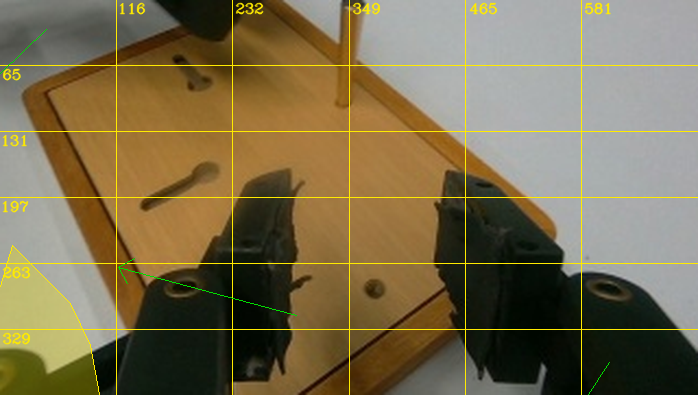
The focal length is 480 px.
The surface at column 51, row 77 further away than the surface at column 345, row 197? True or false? True
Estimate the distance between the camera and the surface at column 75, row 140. 16.5cm
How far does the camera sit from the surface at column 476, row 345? 7.9cm
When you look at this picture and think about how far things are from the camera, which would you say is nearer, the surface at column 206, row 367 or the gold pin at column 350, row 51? The surface at column 206, row 367
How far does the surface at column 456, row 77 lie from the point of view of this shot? 22.3cm
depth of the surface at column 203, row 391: 5.0cm
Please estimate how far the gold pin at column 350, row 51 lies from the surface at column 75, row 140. 10.4cm
